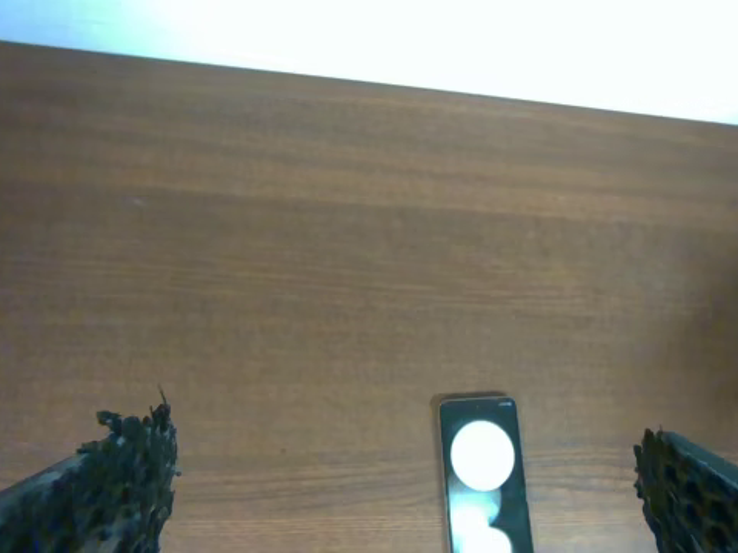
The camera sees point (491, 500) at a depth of 0.41 metres.
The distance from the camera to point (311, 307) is 0.46 metres.
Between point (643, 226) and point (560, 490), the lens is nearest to point (560, 490).
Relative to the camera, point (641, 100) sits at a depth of 0.56 metres.
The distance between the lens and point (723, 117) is 0.58 metres.
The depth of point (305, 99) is 0.53 metres.
